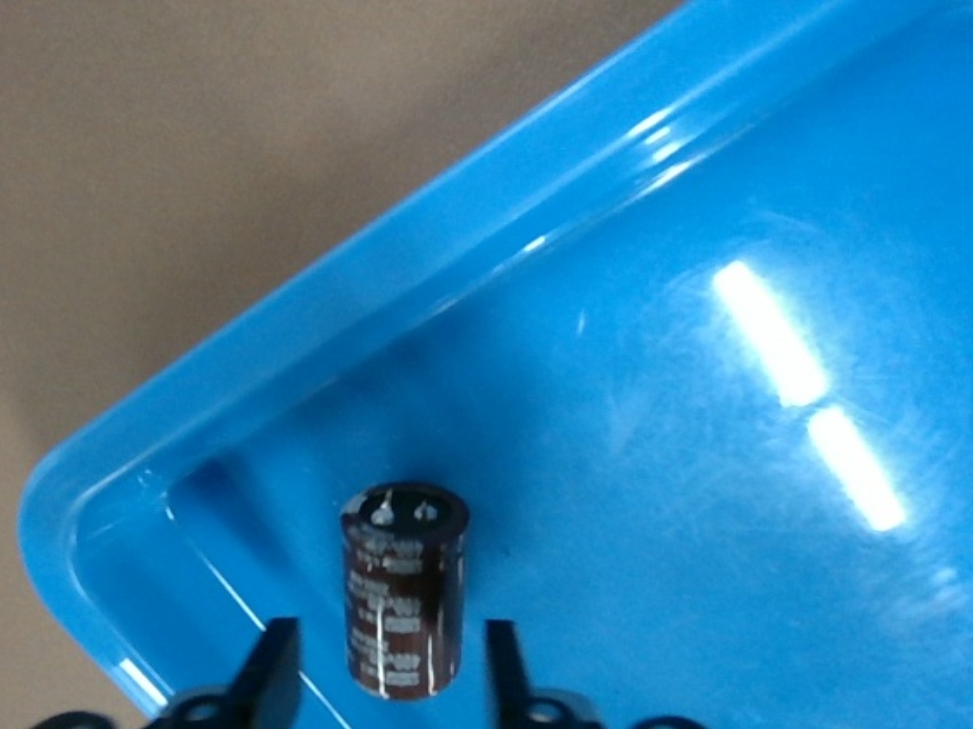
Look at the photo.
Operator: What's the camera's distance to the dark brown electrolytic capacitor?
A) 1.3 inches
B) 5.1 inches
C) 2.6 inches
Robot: B) 5.1 inches
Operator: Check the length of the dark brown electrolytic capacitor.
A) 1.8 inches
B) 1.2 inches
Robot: A) 1.8 inches
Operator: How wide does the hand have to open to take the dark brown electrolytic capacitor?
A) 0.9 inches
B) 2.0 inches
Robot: A) 0.9 inches
